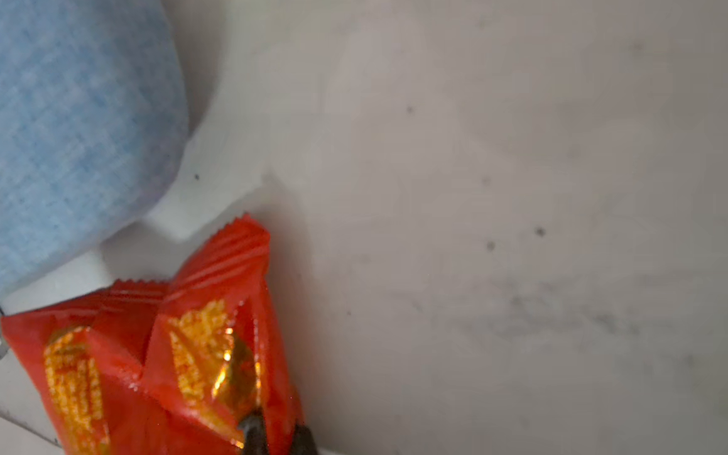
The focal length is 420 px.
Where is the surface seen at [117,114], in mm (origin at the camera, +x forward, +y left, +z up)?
(61, 40, 17)

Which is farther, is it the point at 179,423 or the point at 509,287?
the point at 179,423

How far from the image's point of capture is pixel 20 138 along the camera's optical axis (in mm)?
64

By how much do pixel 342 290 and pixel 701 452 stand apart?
0.178 ft

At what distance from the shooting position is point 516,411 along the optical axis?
0.078m

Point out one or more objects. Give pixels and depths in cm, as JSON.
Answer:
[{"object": "red packet", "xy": [157, 400], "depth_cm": 9.0}]

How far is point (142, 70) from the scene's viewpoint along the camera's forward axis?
62mm

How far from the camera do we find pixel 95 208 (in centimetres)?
6.9

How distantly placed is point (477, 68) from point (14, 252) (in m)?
0.095

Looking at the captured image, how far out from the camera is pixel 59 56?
0.057 metres

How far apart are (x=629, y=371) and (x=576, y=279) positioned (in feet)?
0.045

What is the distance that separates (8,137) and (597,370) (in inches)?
4.05

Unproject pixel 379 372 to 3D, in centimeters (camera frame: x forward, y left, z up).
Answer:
(8.7, -0.2, -2.7)

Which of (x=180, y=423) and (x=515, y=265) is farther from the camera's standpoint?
(x=180, y=423)

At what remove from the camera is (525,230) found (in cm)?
6.9

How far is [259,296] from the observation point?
3.23 inches

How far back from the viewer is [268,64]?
75mm
